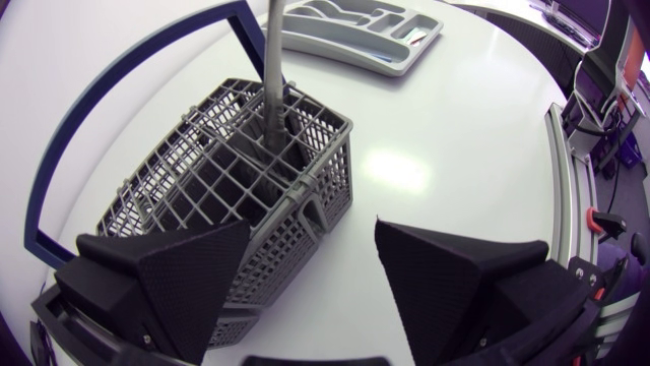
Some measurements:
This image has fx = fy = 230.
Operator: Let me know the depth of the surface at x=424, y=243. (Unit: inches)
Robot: About 2.5 in.
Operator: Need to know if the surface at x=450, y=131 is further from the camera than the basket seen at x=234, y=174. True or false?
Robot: true
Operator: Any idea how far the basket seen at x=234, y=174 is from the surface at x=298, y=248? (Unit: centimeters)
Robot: That's roughly 8.0 cm.
